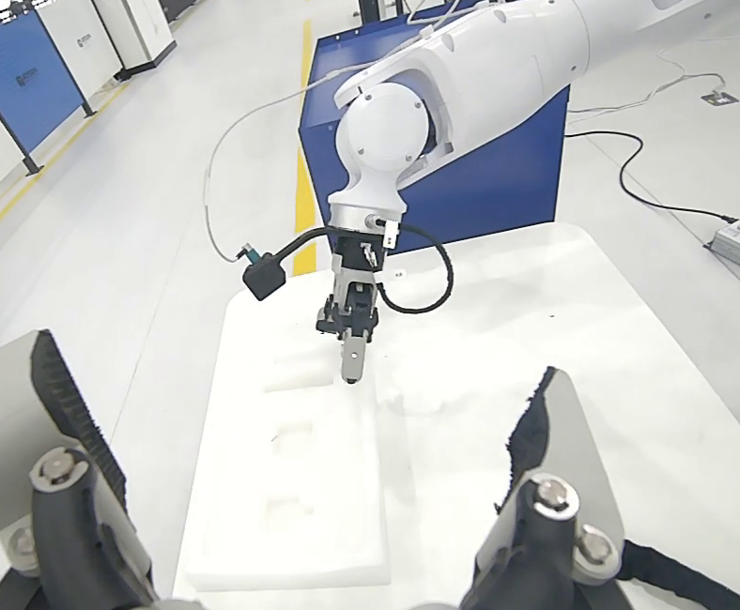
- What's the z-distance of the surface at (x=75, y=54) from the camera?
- Around 4.587 meters.
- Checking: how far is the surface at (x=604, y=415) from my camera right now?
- Around 0.508 meters.
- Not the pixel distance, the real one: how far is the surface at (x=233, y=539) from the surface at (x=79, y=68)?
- Around 5.917 meters.
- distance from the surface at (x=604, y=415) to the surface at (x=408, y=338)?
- Around 0.254 meters.
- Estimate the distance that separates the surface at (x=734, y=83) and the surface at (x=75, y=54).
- Around 5.660 meters.
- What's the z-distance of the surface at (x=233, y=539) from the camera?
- Around 0.418 meters.
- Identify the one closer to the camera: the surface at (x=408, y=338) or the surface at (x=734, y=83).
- The surface at (x=408, y=338).
